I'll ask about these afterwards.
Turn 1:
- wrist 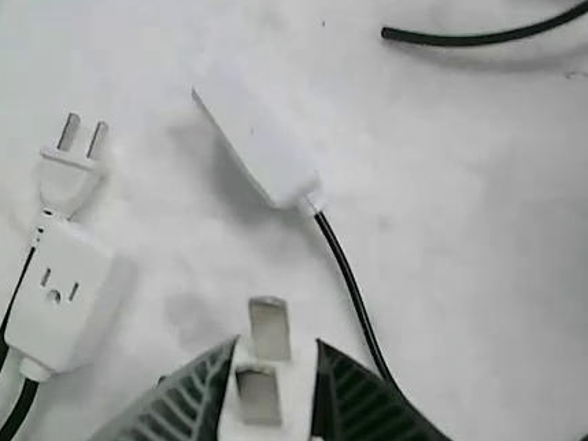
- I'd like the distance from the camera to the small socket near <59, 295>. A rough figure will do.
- Roughly 9 inches
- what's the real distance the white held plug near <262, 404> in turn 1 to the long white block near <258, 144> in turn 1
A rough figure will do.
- Roughly 5 inches
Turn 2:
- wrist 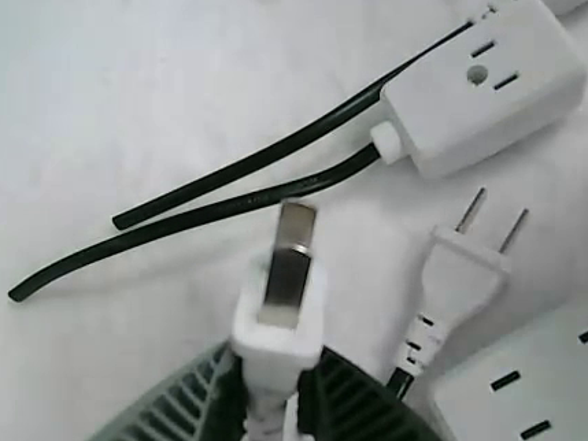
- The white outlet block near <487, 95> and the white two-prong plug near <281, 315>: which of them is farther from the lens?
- The white outlet block
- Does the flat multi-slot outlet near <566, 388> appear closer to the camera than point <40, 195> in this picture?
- Yes
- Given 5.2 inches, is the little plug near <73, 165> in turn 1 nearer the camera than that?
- No
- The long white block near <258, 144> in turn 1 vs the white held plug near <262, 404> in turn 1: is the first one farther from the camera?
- Yes
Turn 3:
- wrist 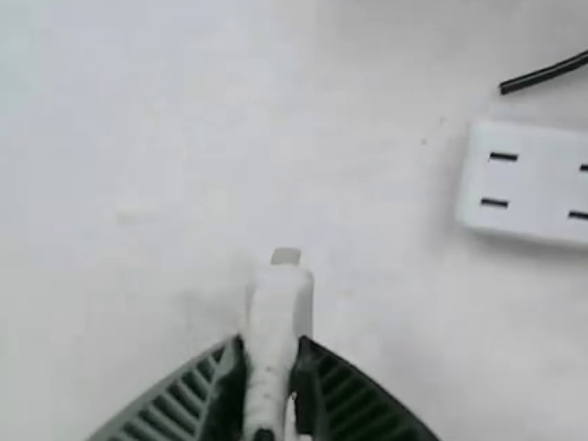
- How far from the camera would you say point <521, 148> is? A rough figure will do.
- Roughly 7 inches
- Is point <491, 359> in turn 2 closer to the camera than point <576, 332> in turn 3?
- Yes
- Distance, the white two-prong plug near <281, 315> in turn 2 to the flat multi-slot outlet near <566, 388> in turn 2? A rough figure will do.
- Roughly 3 inches
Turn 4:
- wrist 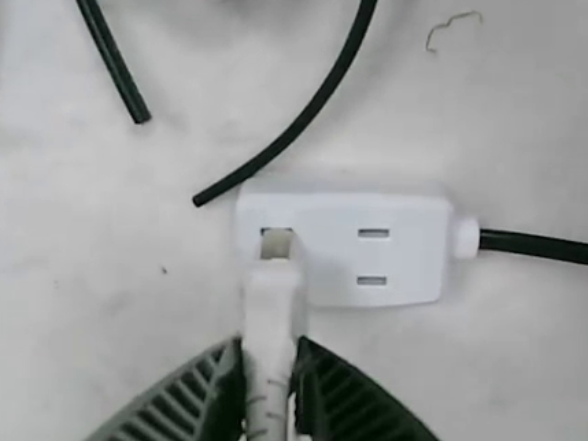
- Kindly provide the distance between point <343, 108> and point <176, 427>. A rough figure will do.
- Roughly 3 inches
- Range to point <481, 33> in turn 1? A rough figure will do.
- Roughly 9 inches
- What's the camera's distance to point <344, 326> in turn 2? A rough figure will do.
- Roughly 7 inches
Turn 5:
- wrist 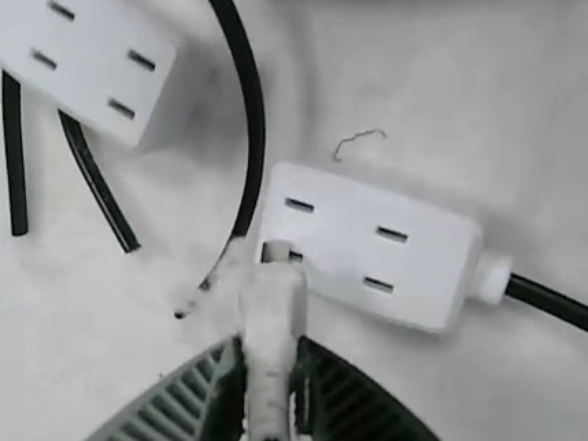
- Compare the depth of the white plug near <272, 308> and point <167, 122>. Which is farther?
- Point <167, 122>
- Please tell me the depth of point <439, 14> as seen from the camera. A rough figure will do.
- Roughly 5 inches
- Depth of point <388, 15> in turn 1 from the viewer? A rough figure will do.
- Roughly 9 inches
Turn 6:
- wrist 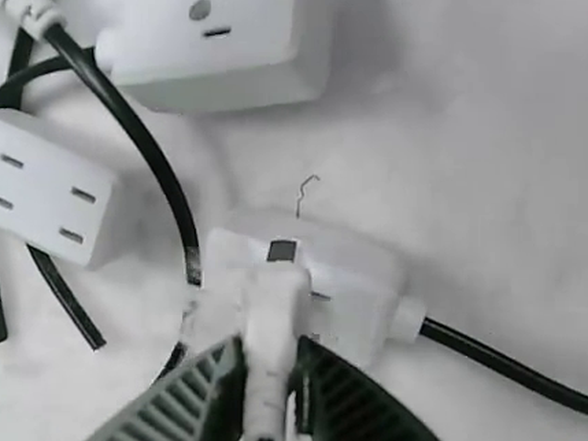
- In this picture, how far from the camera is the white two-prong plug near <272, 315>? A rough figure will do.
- Roughly 5 inches
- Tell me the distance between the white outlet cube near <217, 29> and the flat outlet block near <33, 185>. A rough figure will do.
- Roughly 3 inches
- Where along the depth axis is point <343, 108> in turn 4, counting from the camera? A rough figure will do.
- Roughly 6 inches
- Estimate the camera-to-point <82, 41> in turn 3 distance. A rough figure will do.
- Roughly 8 inches
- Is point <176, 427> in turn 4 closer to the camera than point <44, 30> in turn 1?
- Yes
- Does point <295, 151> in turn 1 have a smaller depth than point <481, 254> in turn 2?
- No
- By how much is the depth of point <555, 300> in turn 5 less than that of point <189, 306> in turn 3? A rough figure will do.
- 3 inches
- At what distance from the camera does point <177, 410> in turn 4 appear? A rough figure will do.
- Roughly 4 inches
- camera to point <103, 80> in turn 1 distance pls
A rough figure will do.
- Roughly 10 inches
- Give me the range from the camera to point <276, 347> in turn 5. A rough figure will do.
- Roughly 5 inches
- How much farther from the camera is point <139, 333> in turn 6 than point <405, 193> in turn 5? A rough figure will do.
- 2 inches
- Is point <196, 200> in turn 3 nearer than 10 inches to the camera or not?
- Yes
